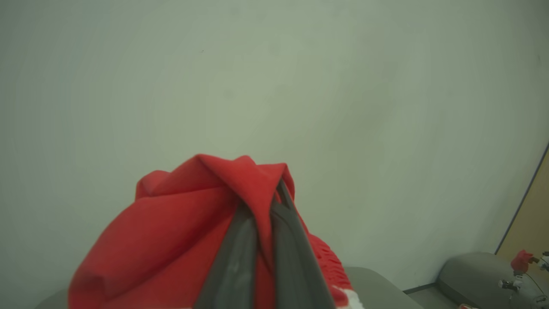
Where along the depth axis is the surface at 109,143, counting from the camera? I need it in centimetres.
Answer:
39.9 cm.
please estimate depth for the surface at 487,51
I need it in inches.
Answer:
27.4 in.
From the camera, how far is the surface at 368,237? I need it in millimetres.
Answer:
752 mm.
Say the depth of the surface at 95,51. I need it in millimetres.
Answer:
348 mm.
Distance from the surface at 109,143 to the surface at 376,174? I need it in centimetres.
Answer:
66.7 cm.
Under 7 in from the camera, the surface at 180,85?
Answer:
No.
